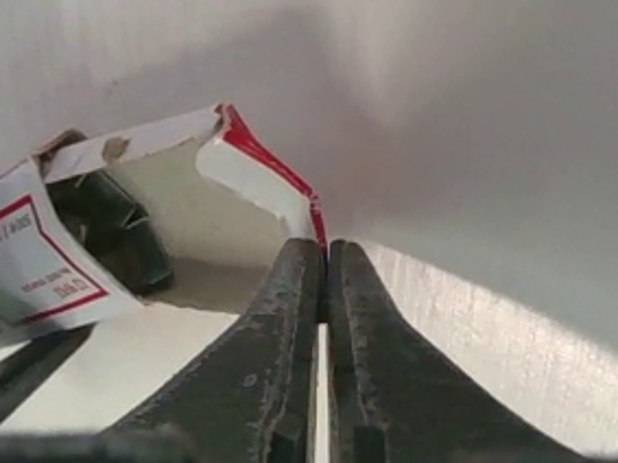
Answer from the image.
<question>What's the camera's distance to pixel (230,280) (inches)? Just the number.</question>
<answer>6.9</answer>
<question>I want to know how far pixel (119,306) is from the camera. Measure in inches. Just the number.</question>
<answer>7.3</answer>
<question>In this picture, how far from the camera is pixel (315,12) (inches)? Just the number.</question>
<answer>5.7</answer>
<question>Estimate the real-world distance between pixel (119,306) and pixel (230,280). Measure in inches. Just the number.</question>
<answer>1.0</answer>
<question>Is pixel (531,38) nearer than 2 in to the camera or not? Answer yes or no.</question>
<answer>no</answer>
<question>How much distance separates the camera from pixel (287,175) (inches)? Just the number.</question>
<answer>5.9</answer>
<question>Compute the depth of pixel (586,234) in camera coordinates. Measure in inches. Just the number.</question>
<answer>5.1</answer>
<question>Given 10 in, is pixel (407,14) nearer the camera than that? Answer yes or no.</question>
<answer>yes</answer>
